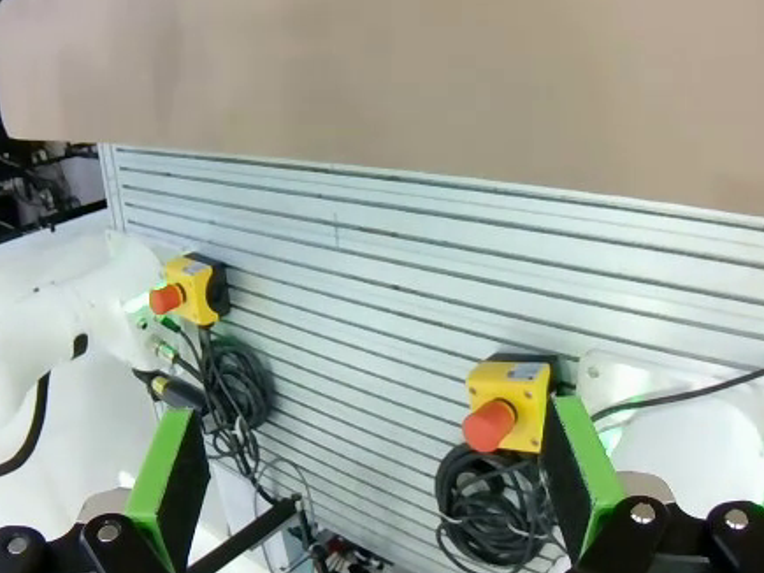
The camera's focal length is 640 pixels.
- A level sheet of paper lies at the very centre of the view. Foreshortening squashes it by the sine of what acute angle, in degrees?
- 45°
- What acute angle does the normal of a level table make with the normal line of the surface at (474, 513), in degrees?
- 10°
